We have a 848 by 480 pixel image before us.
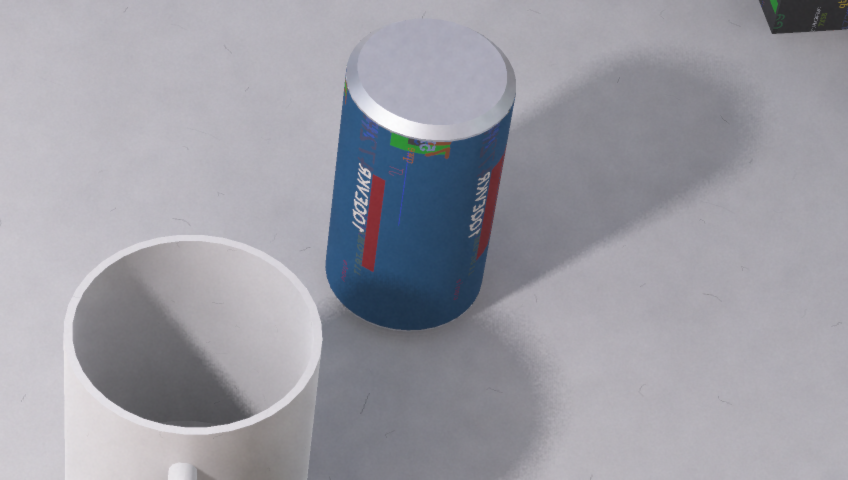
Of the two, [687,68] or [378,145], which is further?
[687,68]

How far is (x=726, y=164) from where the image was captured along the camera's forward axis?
1124 millimetres

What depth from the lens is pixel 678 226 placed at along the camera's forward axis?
1.096 m

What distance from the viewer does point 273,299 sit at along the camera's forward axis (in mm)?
924

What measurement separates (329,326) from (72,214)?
0.122 m

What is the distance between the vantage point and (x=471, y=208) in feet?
3.250

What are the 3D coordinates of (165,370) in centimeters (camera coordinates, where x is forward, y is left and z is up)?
(96.9, 9.9, -5.0)

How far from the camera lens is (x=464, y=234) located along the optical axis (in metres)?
1.001

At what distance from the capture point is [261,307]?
0.932 meters

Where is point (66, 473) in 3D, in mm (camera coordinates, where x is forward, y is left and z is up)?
(932, 132, -86)

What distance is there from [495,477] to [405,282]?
86mm

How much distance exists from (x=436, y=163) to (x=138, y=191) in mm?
173

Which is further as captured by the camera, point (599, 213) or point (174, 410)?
point (599, 213)

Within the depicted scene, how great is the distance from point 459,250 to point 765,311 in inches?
5.77

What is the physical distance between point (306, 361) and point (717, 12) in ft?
1.185

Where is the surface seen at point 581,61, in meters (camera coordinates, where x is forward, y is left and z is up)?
(1.158, -0.072, 0.082)

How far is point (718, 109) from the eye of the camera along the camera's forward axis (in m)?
1.147

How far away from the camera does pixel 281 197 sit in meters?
1.084

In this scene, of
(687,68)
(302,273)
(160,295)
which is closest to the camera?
(160,295)

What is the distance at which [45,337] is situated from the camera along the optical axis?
1021 millimetres

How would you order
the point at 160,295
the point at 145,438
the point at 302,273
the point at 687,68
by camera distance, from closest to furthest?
the point at 145,438 < the point at 160,295 < the point at 302,273 < the point at 687,68

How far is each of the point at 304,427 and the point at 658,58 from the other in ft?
1.117

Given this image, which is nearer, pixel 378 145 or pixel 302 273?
pixel 378 145
